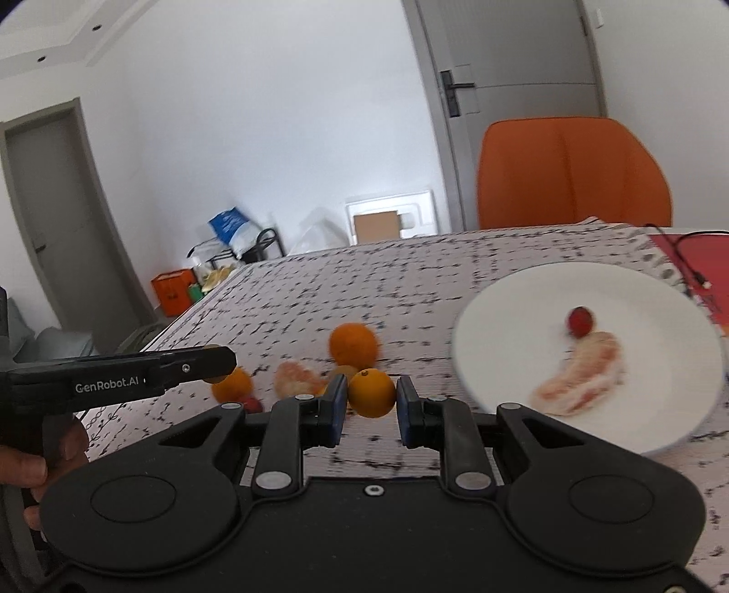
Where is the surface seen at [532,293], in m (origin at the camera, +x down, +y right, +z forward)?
(-0.007, 0.138, 0.275)

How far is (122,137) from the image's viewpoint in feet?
6.04

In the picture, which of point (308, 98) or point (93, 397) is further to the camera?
point (308, 98)

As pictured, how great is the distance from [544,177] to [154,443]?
77.2cm

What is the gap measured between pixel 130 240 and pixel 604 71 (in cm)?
343.9

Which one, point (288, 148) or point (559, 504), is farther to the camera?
point (288, 148)

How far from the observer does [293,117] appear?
161.4 centimetres

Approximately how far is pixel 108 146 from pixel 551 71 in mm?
3081

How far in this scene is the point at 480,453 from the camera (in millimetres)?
67

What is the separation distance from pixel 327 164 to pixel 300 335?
62.58 inches

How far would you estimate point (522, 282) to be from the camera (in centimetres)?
28.0

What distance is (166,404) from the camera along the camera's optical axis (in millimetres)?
293

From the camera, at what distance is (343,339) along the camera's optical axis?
10.73 inches

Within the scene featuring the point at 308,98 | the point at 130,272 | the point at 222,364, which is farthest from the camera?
the point at 130,272

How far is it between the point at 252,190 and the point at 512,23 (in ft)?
5.66

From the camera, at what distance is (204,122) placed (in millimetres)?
1712

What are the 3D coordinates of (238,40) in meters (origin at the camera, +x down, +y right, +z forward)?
(-1.481, -0.769, 1.396)

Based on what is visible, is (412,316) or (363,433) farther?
(412,316)

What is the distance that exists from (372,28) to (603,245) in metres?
1.59

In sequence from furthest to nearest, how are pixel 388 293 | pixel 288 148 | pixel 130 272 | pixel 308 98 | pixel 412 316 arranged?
pixel 130 272, pixel 288 148, pixel 308 98, pixel 388 293, pixel 412 316

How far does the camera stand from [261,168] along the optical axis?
181.2 centimetres

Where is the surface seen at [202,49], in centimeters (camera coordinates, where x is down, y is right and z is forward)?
(-152.7, -104.3, 144.3)

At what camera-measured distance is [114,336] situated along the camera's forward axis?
83.05 inches
